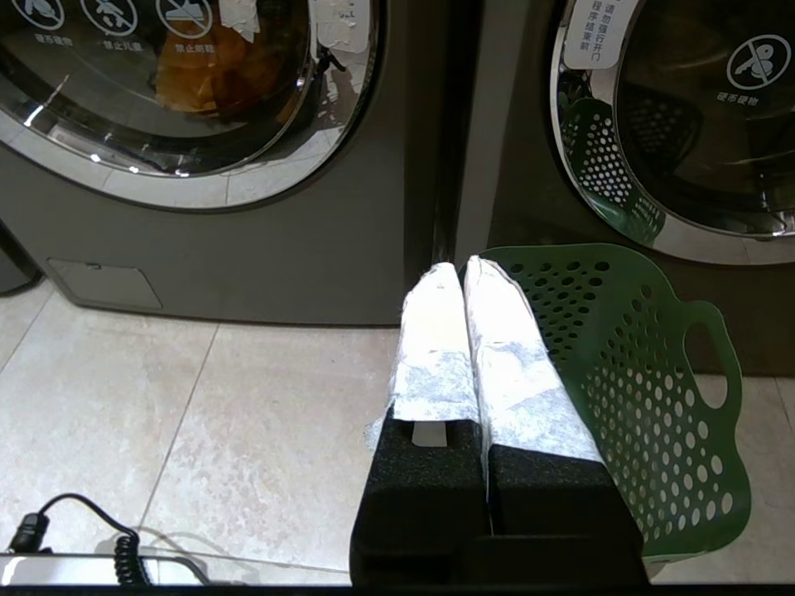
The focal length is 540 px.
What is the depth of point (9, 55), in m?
0.616
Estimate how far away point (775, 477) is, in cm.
87.6
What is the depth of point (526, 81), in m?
0.568
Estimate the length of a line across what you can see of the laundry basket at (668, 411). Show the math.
Physical span ≈ 38.4 cm
Opposite edges: (579, 245), (736, 537)
Span in pixels = √((736 - 579)² + (537 - 245)²) = 332 px
